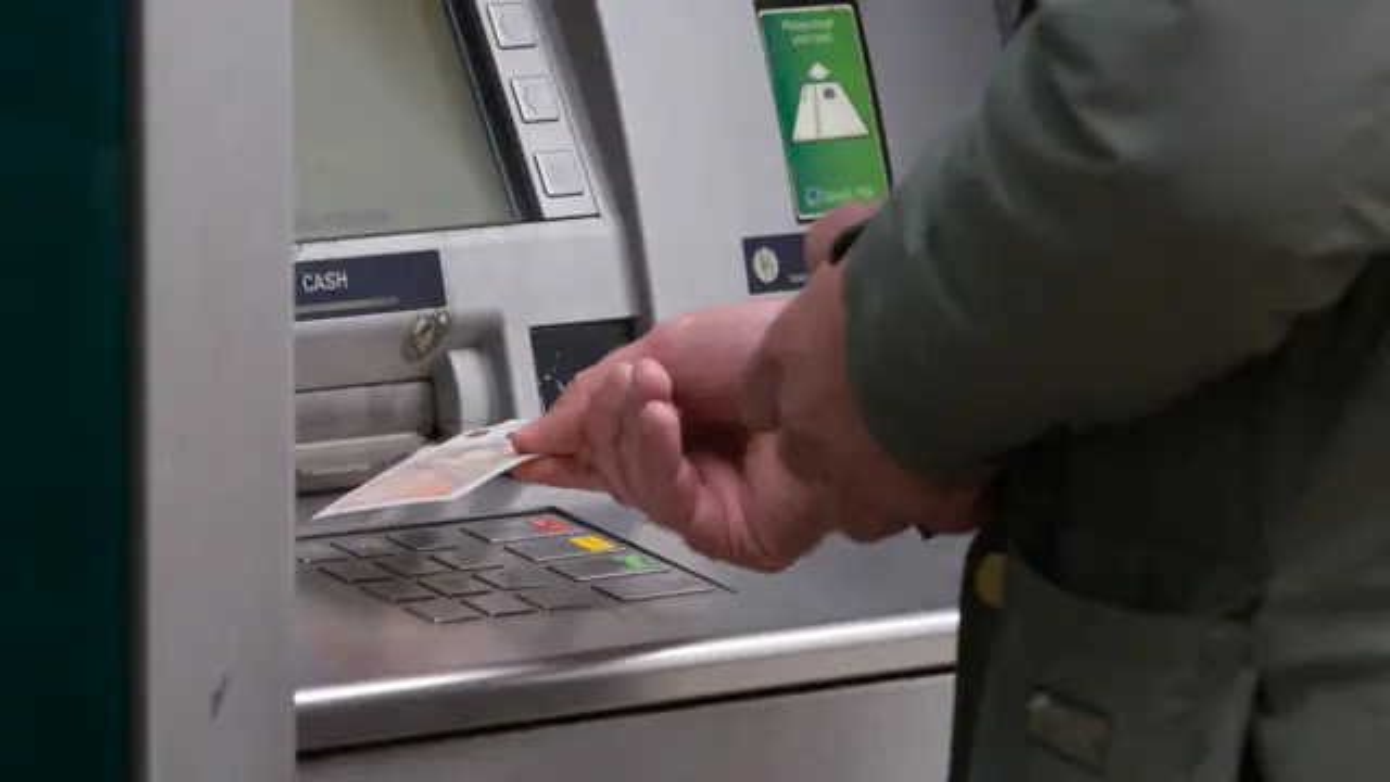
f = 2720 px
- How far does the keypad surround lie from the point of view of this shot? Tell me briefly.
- 89.5 centimetres, roughly.
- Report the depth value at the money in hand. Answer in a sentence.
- The depth is 88.3 centimetres.
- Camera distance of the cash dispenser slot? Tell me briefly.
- Approximately 100.9 centimetres.
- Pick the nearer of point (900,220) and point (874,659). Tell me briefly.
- Point (900,220).
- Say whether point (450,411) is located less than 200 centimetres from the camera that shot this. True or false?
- true
